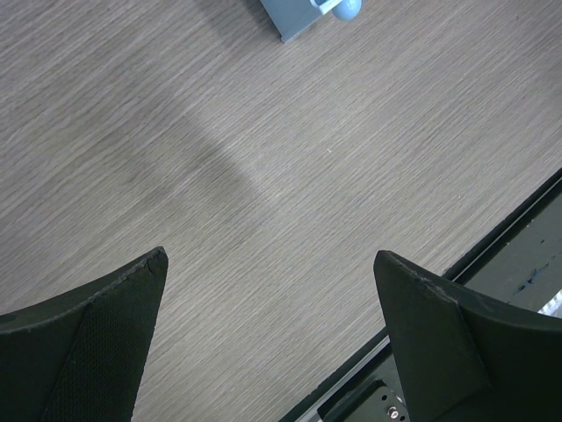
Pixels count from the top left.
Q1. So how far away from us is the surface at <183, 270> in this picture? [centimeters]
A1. Close to 25.8 centimeters.

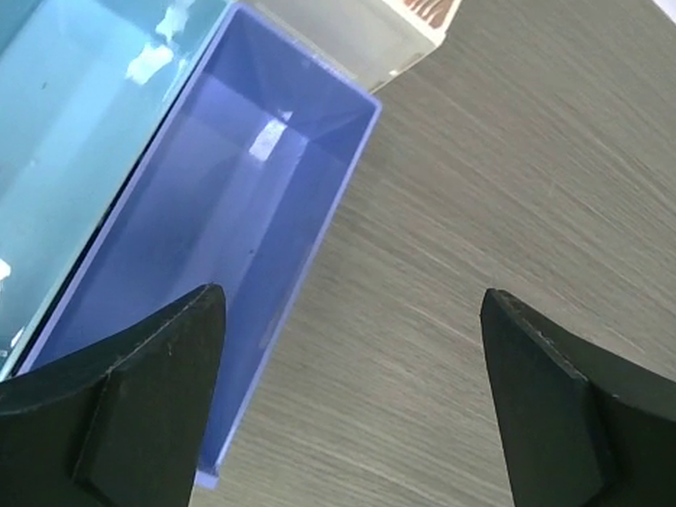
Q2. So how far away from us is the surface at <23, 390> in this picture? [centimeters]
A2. Close to 8.0 centimeters.

